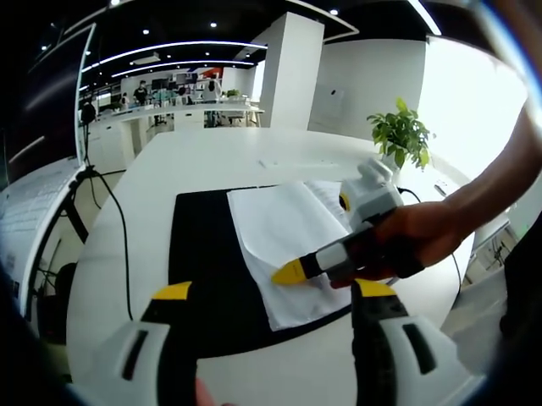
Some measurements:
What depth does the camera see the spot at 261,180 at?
44.6 cm.

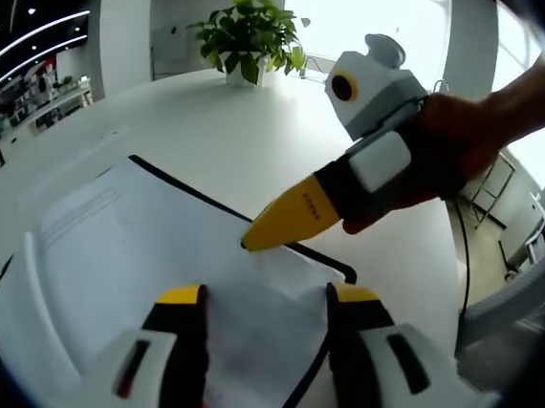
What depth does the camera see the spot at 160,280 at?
11.8 cm.

